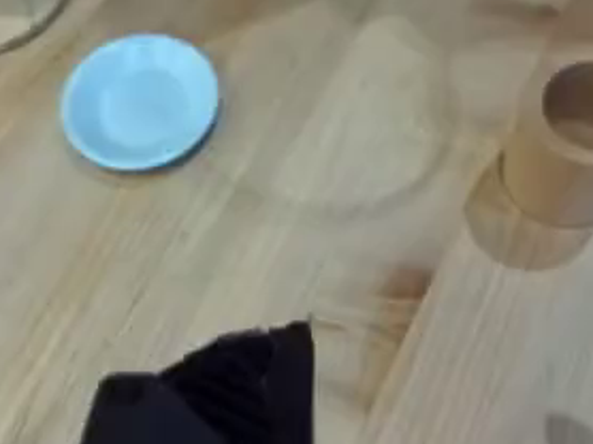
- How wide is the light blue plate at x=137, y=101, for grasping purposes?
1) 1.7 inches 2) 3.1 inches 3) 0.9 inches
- 2
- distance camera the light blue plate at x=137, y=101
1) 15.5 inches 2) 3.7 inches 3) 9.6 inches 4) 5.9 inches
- 1
